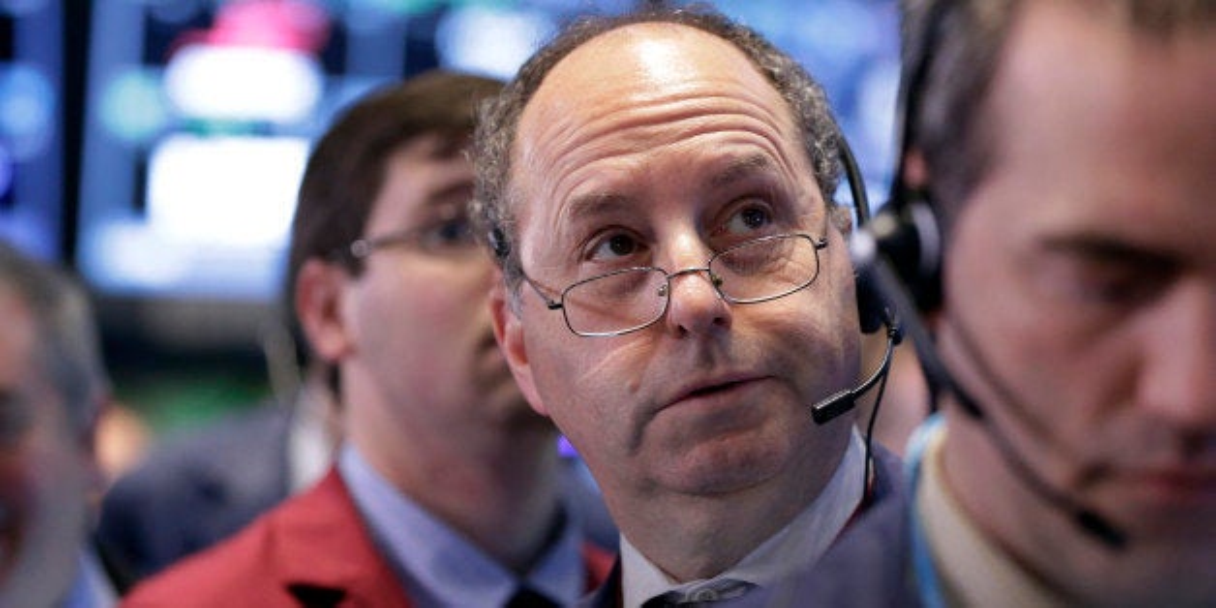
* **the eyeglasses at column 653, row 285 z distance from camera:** 1152mm
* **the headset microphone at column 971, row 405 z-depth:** 977mm
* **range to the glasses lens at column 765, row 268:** 1157mm
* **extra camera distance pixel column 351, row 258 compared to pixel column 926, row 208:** 649mm
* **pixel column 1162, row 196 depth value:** 927mm
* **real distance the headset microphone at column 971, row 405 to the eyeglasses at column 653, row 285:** 214mm
